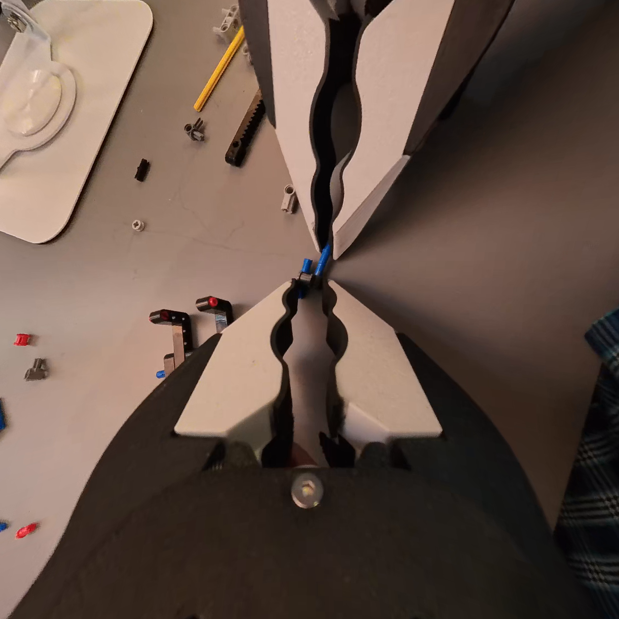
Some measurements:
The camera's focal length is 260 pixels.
Which would the camera see as farther away: point (407, 364) or point (598, 608)?
point (598, 608)
Which would the camera see as farther away: point (528, 59) or point (362, 140)?
point (528, 59)
In this picture, how far from the camera is point (477, 282)?
136 mm
If you measured straight from point (407, 364) to point (610, 195) with a ruler, what would you get?
146 mm
i need the depth for point (610, 195)
128 mm
I'm wondering how far point (588, 410) is from point (528, 59).
190 mm
What depth does the camera see point (588, 410) at?
121 mm
